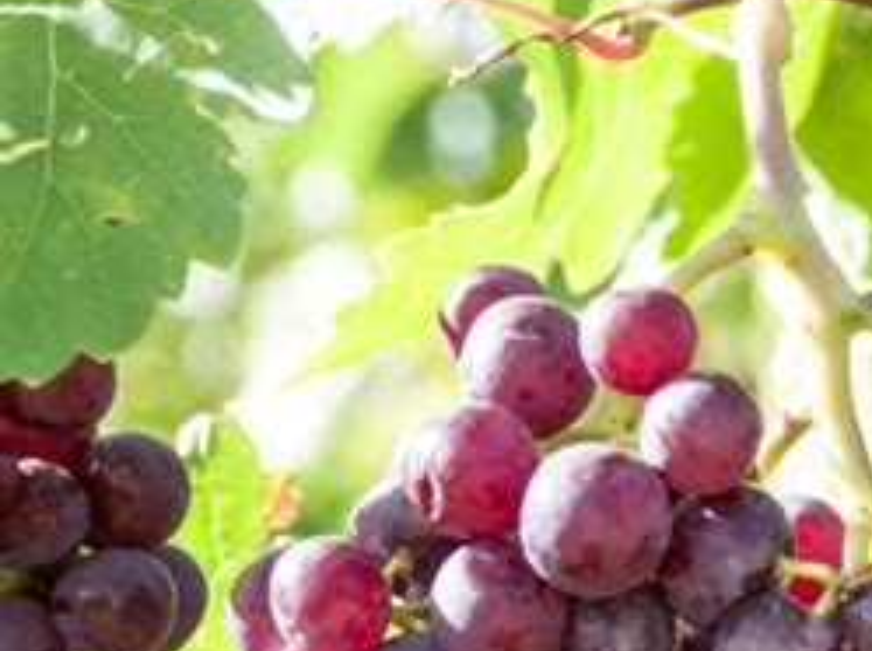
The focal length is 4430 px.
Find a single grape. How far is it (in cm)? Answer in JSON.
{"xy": [593, 519], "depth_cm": 52.5}
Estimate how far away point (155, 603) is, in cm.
63.2
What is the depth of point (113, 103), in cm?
61.9
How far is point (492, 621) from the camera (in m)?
0.532
